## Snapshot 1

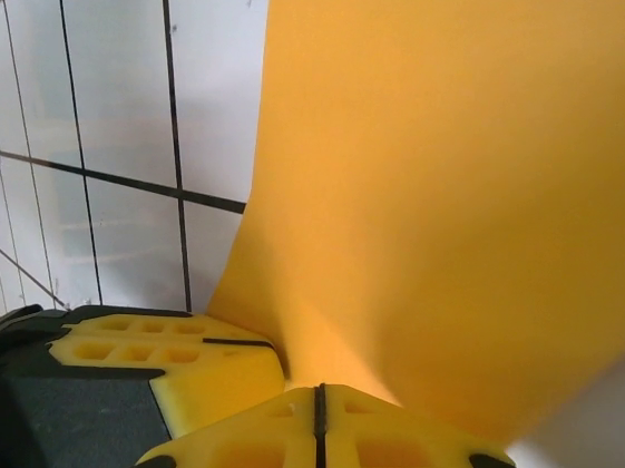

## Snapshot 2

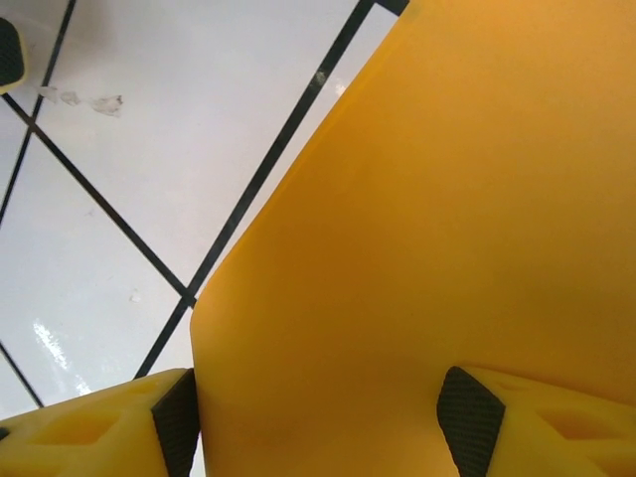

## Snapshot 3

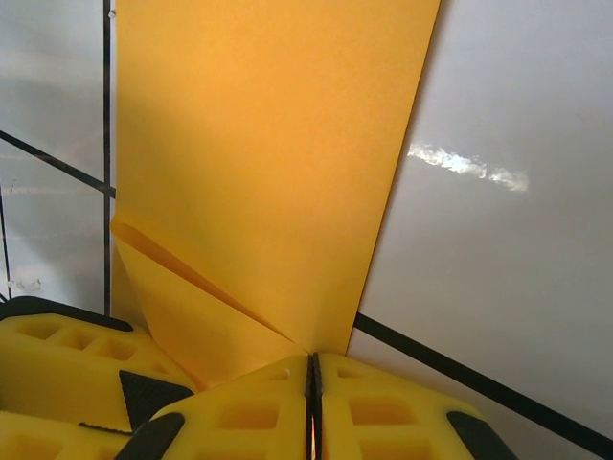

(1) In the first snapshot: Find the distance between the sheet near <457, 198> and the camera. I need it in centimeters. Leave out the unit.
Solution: 8.8
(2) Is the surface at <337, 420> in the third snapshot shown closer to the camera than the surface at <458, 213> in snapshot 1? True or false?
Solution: true
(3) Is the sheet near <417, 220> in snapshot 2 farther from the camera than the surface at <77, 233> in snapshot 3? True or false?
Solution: false
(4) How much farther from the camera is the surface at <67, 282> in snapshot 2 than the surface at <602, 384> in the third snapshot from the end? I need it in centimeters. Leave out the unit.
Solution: 7.8
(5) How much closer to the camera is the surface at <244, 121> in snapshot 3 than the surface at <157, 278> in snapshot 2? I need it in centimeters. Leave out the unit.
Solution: 3.8
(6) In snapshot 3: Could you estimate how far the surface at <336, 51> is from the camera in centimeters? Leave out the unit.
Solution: 7.6
